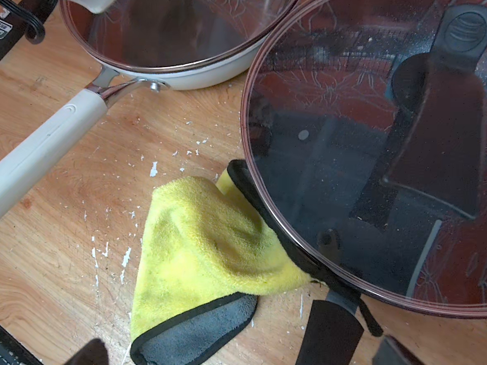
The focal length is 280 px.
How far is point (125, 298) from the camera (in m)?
0.31
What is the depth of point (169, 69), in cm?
28.7
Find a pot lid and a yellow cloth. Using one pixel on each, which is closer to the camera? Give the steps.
Pot lid: at (443, 115), depth ≈ 15.1 cm
Yellow cloth: at (214, 253), depth ≈ 22.5 cm
Comparison: 15.1 < 22.5
Closer: pot lid
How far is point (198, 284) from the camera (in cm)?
26.2
